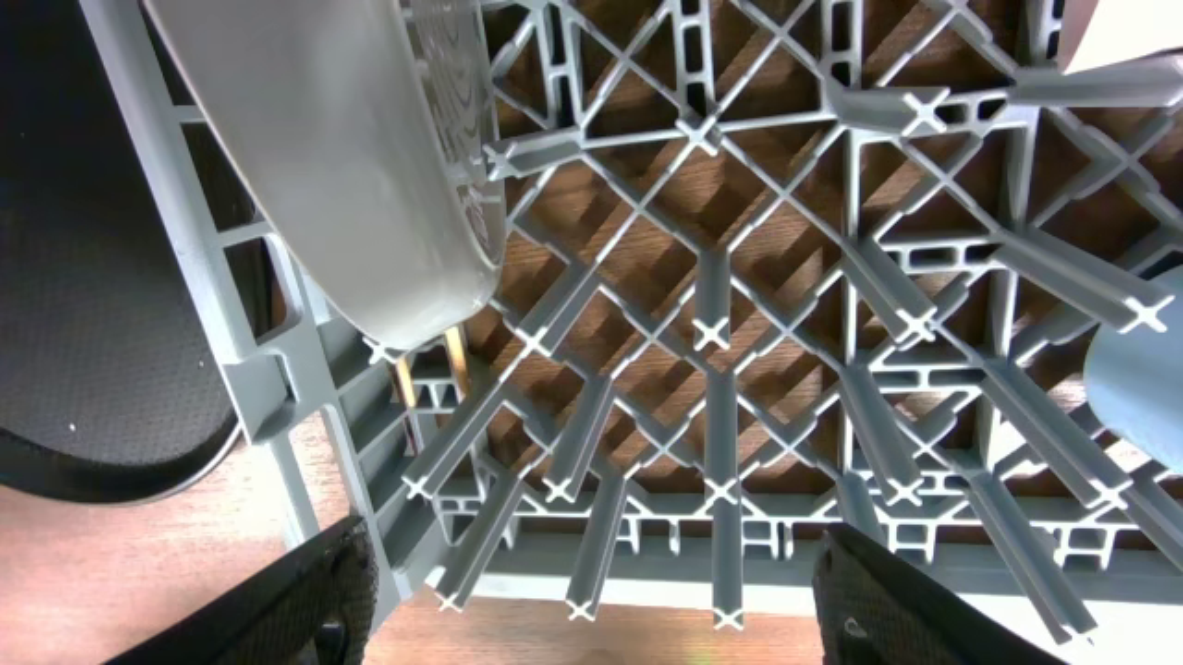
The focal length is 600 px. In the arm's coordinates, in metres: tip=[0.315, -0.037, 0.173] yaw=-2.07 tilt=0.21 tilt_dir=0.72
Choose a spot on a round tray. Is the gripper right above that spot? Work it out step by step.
Round tray: pixel (93, 370)
Going straight down, the gripper lands at: (671, 269)
Gap right in the picture ≈ -0.340 m
Gap up in the picture ≈ -0.082 m
Picture right, in the arm's axes = (cos(yaw), sin(yaw)) = (cos(-2.07), sin(-2.07)) = (-0.479, -0.878)
Picture up, in the arm's axes = (-sin(yaw), cos(yaw)) = (0.878, -0.479)
Move = gap right × picture right + gap up × picture up = -0.340 × (-0.479, -0.878) + (-0.082) × (0.878, -0.479) = (0.091, 0.338) m
Goal = tip + move = (0.315, -0.037) + (0.091, 0.338) = (0.406, 0.301) m
Length of the move = √(0.091² + 0.338²) = 0.350 m
Lined up (within 0.02 m)? 0.350 ≥ 0.02, so no
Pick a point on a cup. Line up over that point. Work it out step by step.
Cup: pixel (1146, 370)
Going straight down, the gripper lands at: (671, 269)
Gap right in the picture ≈ 0.155 m
Gap up in the picture ≈ -0.011 m
Picture right, in the arm's axes = (cos(yaw), sin(yaw)) = (cos(-2.07), sin(-2.07)) = (-0.479, -0.878)
Picture up, in the arm's axes = (-sin(yaw), cos(yaw)) = (0.878, -0.479)
Move = gap right × picture right + gap up × picture up = 0.155 × (-0.479, -0.878) + (-0.011) × (0.878, -0.479) = (-0.084, -0.131) m
Goal = tip + move = (0.315, -0.037) + (-0.084, -0.131) = (0.231, -0.168) m
Length of the move = √((-0.084)² + (-0.131)²) = 0.156 m
Lined up before moving (within 0.02 m)? 0.156 ≥ 0.02, so no
